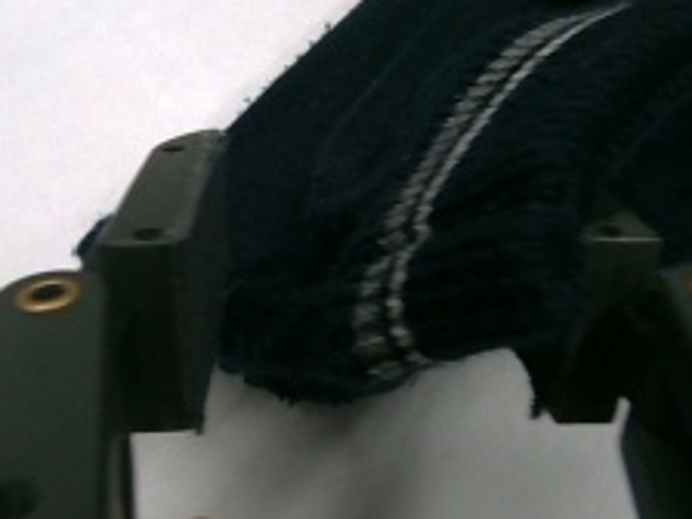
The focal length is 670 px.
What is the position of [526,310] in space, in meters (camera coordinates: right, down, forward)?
(0.022, 0.006, 0.082)

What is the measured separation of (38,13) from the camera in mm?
175

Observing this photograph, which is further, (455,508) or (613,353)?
(455,508)

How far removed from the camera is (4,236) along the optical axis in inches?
5.28

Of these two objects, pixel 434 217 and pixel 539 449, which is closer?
pixel 434 217

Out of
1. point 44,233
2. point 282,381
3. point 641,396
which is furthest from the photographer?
point 44,233

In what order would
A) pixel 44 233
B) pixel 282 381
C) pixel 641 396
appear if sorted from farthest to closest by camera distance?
pixel 44 233
pixel 282 381
pixel 641 396

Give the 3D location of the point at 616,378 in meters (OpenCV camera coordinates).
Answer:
(0.034, 0.015, 0.087)

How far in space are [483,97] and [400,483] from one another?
63 mm

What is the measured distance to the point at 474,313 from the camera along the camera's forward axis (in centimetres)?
8.6

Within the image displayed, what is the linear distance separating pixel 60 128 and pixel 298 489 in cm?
9.9

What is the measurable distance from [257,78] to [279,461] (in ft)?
0.31

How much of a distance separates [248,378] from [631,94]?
72mm

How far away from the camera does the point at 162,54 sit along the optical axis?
168 millimetres

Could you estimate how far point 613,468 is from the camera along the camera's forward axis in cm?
11.5

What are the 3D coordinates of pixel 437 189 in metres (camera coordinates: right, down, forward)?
(0.012, -0.010, 0.092)

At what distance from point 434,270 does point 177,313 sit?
3.3 centimetres

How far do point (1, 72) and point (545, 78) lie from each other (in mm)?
133

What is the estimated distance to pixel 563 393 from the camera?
8.8cm

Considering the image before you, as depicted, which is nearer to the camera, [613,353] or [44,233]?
[613,353]

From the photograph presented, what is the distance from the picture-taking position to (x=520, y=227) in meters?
0.08

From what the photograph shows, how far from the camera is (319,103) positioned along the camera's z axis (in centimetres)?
14.0

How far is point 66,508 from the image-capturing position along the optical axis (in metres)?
0.05
